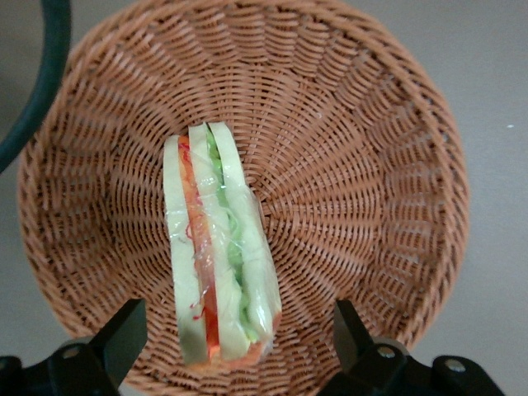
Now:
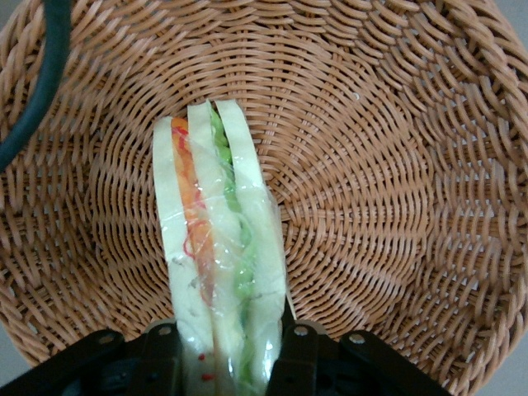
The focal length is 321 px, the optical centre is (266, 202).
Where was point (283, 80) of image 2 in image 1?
[261, 104]
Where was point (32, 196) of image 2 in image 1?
[67, 200]
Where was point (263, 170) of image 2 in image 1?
[248, 175]
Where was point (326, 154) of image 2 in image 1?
[297, 161]
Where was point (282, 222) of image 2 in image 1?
[265, 215]
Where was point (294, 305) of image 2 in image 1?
[278, 283]
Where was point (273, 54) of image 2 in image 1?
[253, 84]
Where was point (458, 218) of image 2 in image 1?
[402, 208]
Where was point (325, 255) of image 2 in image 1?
[300, 241]
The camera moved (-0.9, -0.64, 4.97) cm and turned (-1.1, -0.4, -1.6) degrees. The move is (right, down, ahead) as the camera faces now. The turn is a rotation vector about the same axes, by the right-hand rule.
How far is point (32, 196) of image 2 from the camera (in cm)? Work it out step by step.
Match in image 1: (67, 200)
Lens distortion: small
With the camera's turn undone = (67, 200) rotated by (1.1, 0.4, 1.6) degrees = (70, 188)
Parallax in x = 70 - 32 = 38 px
Pixels from centre = 70 - 266 = -196 px
Depth = (focal length * move right - pixels from centre * move ahead) / parallax = (321 * (-0.9) - (-196) * 4.97) / 38 = (-288.9 - (-974.12)) / 38 = 685.22 / 38 = 18.0 cm
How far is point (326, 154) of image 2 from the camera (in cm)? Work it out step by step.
Match in image 1: (297, 161)
Lens distortion: small
With the camera's turn undone = (297, 161) rotated by (1.1, 0.4, 1.6) degrees = (301, 156)
Parallax in x = 301 - 326 = -25 px
Pixels from centre = 301 - 266 = 35 px
Depth = (focal length * move right - pixels from centre * move ahead) / parallax = (321 * (-0.9) - 35 * 4.97) / (-25) = (-288.9 - 173.95) / (-25) = -462.85 / (-25) = 18.5 cm
